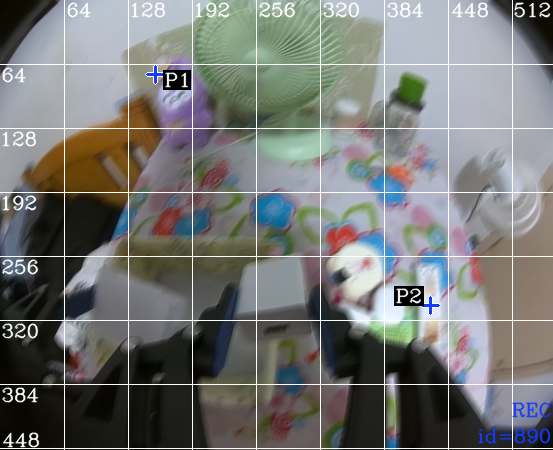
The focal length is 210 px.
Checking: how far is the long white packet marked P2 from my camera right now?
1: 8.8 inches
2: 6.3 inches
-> 1
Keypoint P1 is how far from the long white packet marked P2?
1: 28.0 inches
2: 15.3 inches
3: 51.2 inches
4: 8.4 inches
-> 1
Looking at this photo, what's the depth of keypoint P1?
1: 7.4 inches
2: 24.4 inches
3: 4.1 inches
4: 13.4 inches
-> 4
